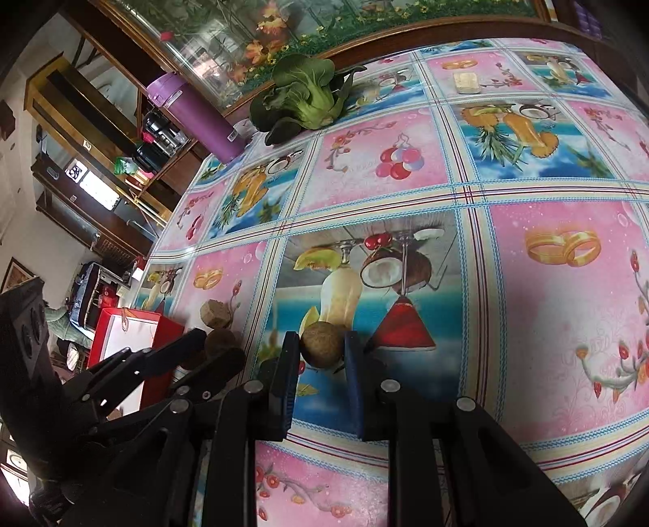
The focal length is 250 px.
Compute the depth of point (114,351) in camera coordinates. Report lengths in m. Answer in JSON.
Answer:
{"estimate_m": 0.279}
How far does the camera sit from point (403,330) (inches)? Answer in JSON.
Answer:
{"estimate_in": 4.6}
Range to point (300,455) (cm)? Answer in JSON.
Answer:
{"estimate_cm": 10.9}
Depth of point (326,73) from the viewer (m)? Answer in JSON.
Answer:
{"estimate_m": 0.232}
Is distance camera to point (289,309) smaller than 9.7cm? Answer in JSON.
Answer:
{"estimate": false}
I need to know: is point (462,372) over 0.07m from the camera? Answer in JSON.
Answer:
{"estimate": true}
